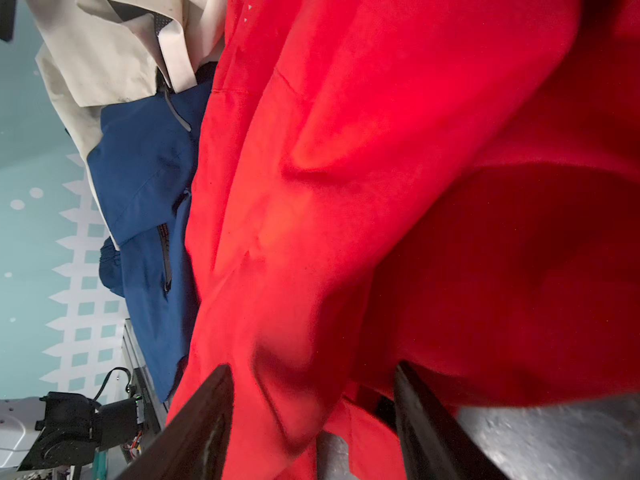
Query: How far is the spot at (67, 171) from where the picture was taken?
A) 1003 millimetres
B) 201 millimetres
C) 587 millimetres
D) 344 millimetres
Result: C
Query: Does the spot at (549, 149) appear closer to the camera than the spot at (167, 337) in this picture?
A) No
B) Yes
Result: B
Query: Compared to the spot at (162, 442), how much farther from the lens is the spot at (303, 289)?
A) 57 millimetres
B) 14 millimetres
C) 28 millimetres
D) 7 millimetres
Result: C
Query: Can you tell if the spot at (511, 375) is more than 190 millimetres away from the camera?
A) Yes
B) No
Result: B
